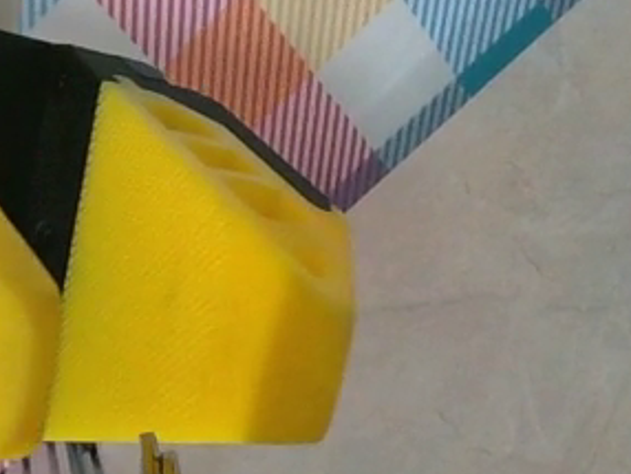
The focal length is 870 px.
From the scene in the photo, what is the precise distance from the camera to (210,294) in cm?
10.7

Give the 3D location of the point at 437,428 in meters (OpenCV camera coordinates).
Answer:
(0.063, 0.102, 0.468)

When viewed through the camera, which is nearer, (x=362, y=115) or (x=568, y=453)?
(x=568, y=453)

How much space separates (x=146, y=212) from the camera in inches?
4.70

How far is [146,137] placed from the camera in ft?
0.40

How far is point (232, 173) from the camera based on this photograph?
0.407 ft

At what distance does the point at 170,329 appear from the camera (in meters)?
0.11

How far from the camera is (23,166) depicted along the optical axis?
142 millimetres

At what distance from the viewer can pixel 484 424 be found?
0.45 meters

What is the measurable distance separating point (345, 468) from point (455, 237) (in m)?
0.17

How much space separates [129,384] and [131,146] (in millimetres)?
34

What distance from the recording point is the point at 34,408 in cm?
6.5

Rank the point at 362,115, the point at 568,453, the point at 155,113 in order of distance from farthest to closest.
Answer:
the point at 362,115 > the point at 568,453 > the point at 155,113

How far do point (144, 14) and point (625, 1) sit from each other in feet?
1.09

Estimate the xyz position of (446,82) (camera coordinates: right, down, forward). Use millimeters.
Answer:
(103, -124, 752)

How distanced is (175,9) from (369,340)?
28.7cm

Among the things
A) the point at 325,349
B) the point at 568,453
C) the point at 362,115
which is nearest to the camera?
the point at 325,349

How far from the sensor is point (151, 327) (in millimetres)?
115

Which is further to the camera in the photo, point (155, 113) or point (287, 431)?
point (155, 113)

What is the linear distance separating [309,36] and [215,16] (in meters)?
0.08

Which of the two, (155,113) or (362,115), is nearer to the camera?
(155,113)

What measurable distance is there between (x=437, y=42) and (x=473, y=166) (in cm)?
15.9

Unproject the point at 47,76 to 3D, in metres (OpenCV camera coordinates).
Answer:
(-0.045, -0.027, 0.142)
